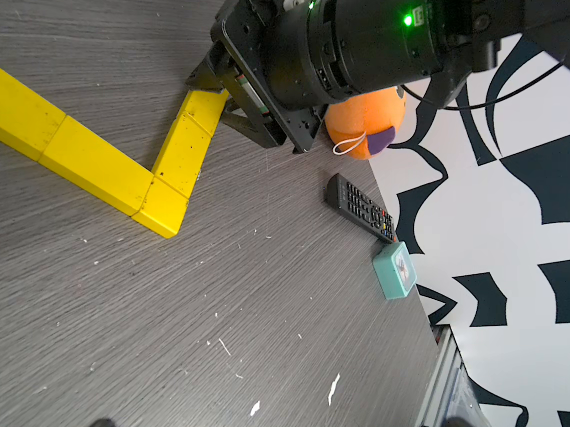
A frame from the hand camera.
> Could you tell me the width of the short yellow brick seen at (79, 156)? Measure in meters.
about 0.032 m
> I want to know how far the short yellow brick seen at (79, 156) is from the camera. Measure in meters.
about 0.203 m
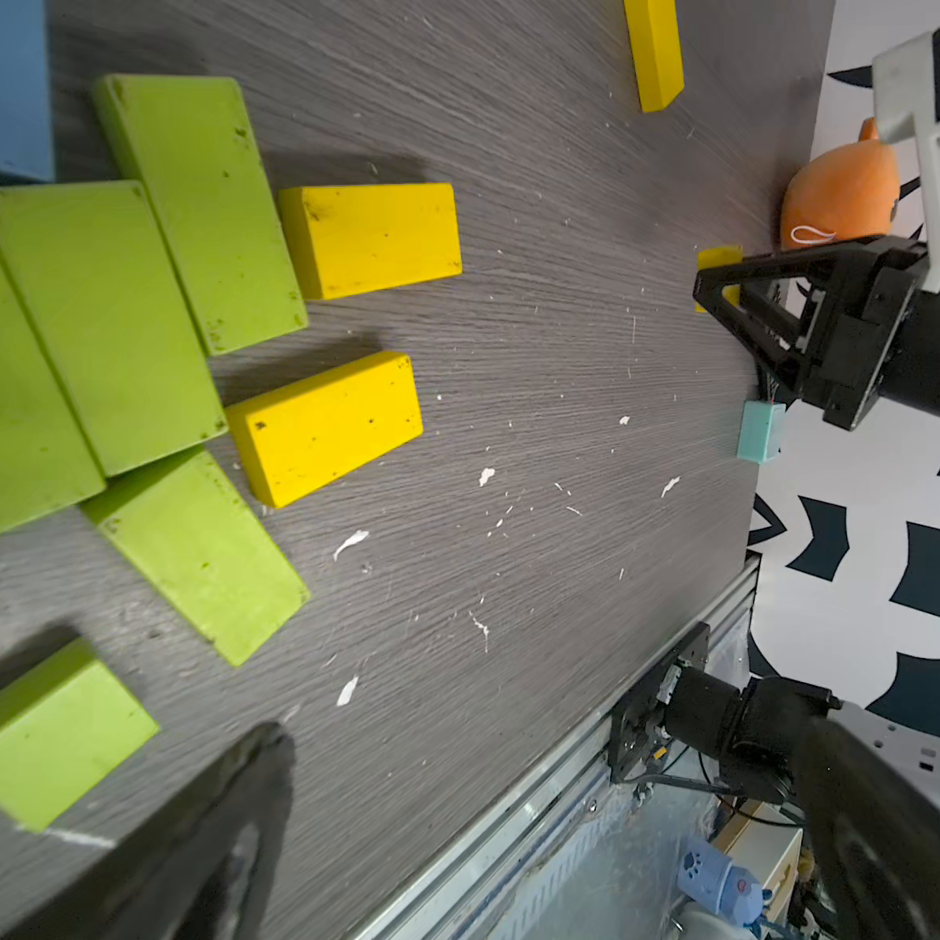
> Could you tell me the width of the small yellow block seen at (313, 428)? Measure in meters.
about 0.032 m
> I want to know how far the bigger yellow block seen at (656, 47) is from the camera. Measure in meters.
about 0.287 m
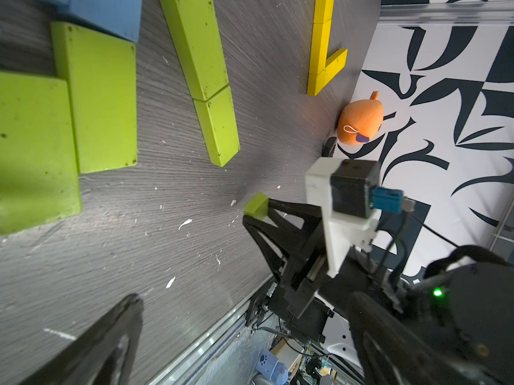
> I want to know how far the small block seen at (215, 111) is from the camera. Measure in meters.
about 0.167 m
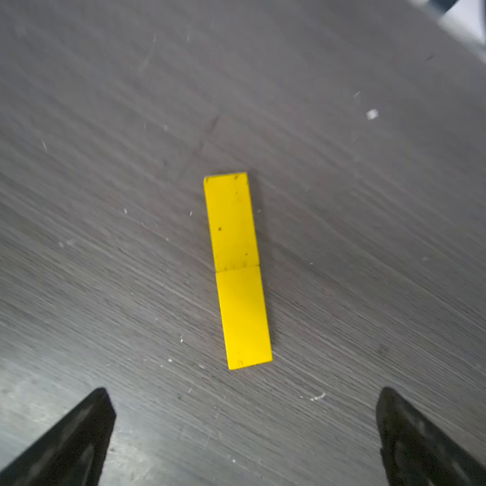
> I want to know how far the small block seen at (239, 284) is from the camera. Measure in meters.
about 0.177 m
